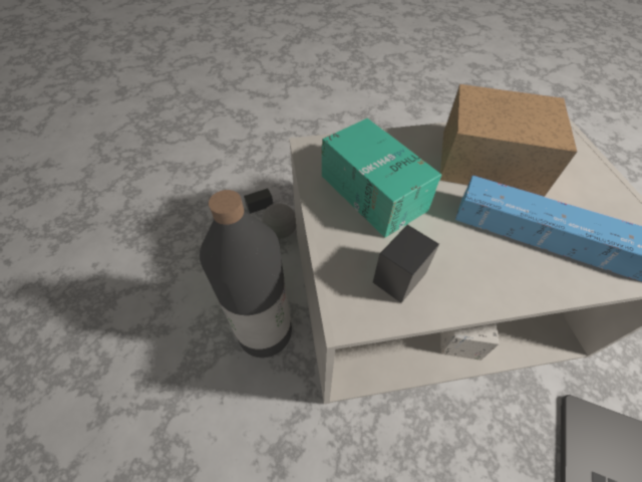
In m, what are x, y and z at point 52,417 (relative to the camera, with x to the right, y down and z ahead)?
(-0.380, 0.249, 0.514)

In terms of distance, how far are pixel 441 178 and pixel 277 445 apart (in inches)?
16.47

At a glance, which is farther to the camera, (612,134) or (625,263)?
(612,134)

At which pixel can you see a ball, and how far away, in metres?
(280, 219), 0.651 metres

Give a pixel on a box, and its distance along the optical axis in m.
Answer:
[507, 139], 0.401 m

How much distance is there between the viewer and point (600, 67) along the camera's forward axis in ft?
3.54

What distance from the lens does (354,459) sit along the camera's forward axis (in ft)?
1.59

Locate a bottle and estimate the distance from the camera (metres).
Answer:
(247, 276), 0.376 metres

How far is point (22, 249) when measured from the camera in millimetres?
683

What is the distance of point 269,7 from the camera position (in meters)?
1.31

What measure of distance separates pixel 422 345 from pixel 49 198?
794mm

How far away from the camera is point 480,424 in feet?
1.68

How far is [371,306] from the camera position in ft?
1.19

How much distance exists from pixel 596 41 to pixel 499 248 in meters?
1.22

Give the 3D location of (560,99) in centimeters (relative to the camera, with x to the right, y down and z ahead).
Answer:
(29.4, -17.3, 44.6)

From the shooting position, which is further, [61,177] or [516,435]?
[61,177]

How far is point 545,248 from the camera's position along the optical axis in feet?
1.32

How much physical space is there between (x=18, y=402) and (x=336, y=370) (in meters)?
0.46

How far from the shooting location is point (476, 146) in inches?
16.33

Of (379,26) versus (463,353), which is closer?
(463,353)
